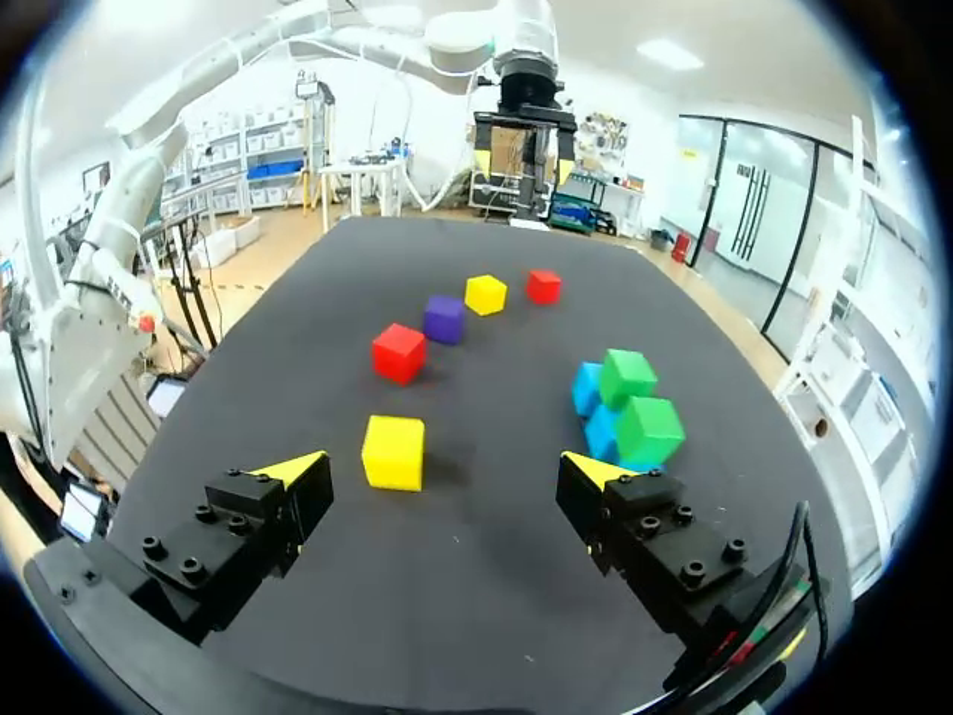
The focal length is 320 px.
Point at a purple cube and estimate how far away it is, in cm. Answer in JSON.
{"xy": [444, 312], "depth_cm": 27.2}
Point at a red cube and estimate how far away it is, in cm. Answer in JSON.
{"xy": [398, 350], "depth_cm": 22.5}
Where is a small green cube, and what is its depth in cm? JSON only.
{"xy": [627, 376], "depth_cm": 17.6}
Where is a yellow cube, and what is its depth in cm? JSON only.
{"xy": [392, 455], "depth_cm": 15.4}
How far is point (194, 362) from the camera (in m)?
1.20
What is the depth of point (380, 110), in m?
3.16
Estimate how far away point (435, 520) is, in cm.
15.5
